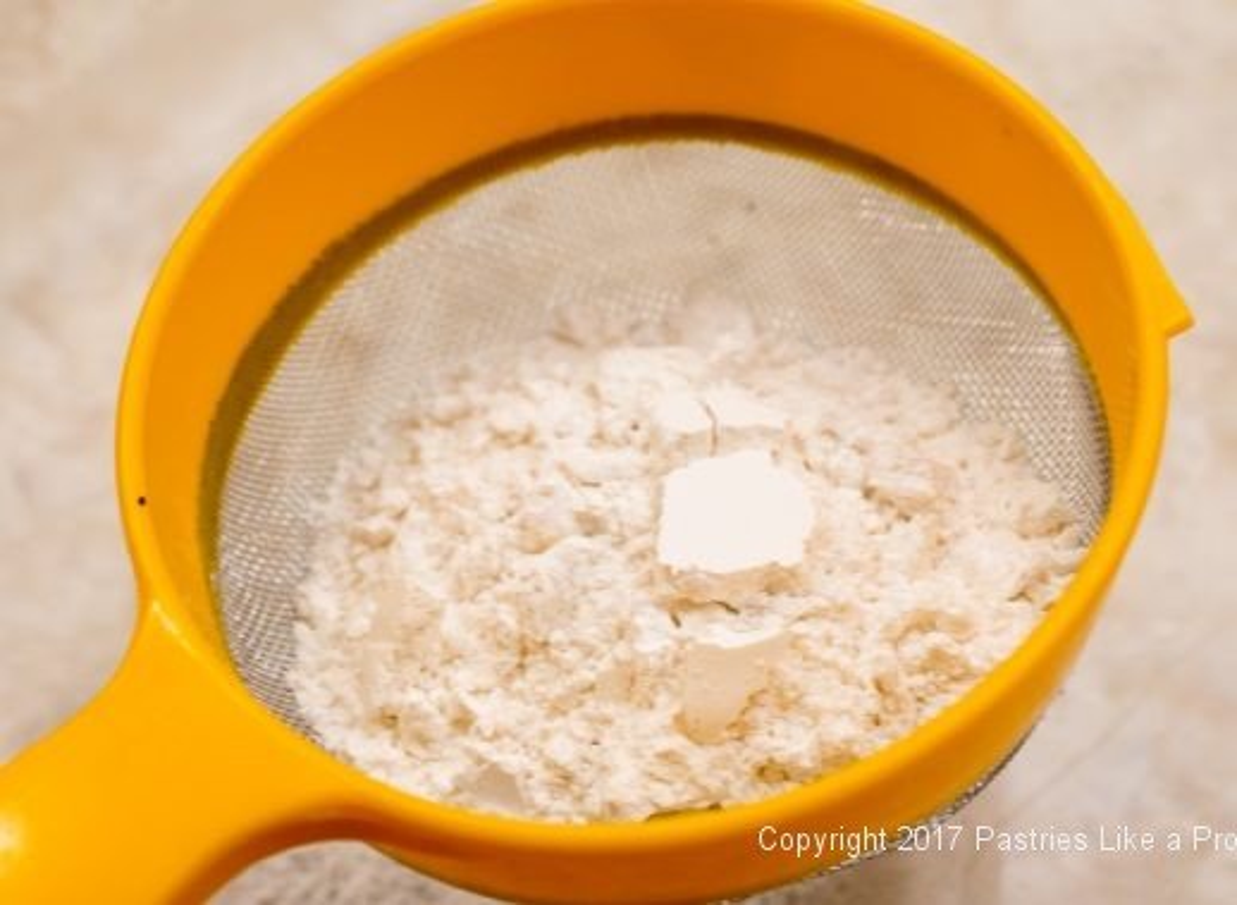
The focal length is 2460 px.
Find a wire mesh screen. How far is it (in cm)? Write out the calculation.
Pixel: (624, 273)
Opposite edges: (237, 395), (997, 251)
Size in pixels = √((997 - 237)² + (395 - 251)²) = 774 px
Real size ≈ 12.7 cm
Depth = focal length × real size / size in pixels = 2460 × 12.7 / 774 = 40.4 cm
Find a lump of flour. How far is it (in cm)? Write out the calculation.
Pixel: (662, 574)
Opposite edges: (297, 624), (1071, 516)
Size in pixels = √((1071 - 297)² + (624 - 516)²) = 781 px
Real size ≈ 11.5 cm
Depth = focal length × real size / size in pixels = 2460 × 11.5 / 781 = 36.2 cm
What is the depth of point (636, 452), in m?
0.378
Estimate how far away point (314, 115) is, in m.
0.372
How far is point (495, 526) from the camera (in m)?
0.373
